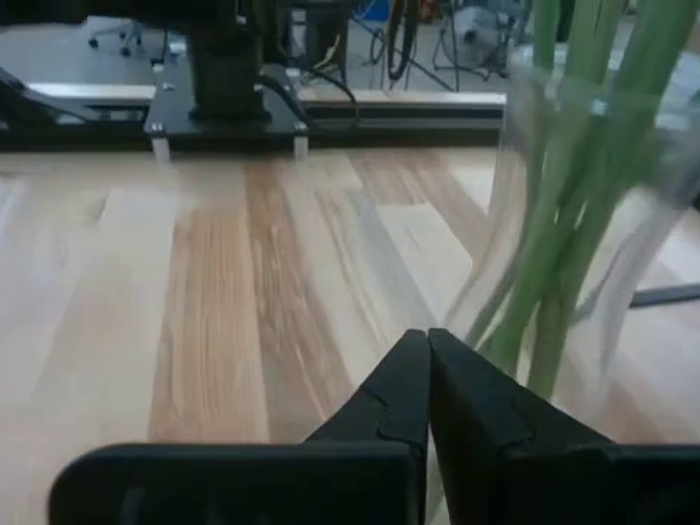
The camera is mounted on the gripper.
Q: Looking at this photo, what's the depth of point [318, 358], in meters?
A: It's 0.215 m away.
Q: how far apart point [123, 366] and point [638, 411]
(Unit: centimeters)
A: approx 22.4 cm
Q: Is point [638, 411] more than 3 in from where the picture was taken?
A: Yes
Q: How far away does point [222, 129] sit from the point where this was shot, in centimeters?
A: 37.4 cm.
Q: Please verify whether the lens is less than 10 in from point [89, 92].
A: No
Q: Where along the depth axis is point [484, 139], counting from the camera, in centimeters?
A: 45.4 cm or so.
